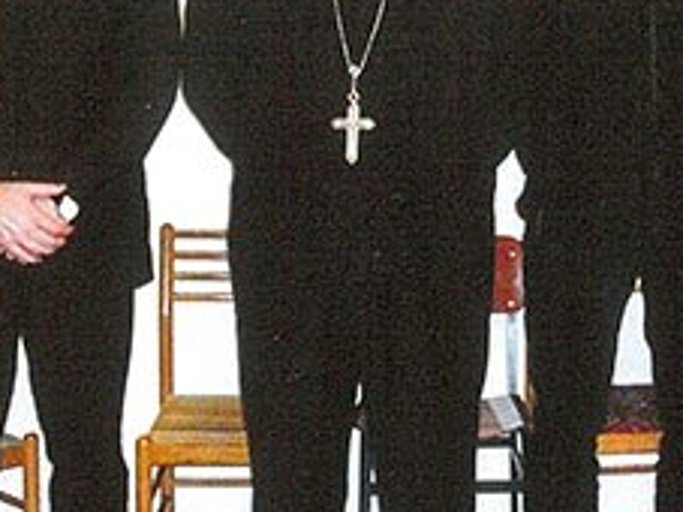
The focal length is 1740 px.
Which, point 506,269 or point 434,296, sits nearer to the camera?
point 434,296

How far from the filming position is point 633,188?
322 cm

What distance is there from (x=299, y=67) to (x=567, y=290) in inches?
25.6

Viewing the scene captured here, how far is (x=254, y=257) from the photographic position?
124 inches

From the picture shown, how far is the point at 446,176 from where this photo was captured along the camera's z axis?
3124 mm

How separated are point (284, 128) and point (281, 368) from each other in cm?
43

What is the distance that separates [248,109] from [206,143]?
1204mm

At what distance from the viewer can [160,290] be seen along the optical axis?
430 cm

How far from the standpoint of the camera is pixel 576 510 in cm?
334

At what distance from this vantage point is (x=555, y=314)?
10.7ft

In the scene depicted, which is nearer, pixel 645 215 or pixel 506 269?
pixel 645 215

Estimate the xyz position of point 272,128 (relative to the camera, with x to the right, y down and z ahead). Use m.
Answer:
(-0.12, -0.23, 3.14)

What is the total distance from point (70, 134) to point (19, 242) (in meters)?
0.21

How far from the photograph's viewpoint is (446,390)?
3.17m

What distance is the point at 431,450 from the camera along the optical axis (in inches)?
126

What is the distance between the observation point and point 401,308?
313 centimetres

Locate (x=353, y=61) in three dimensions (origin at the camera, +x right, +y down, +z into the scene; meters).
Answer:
(0.02, -0.35, 3.12)

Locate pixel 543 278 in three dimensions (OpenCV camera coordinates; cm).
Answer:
(38, 4, 328)

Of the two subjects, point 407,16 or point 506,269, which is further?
point 506,269

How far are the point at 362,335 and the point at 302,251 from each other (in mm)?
190

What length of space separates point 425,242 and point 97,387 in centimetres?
65
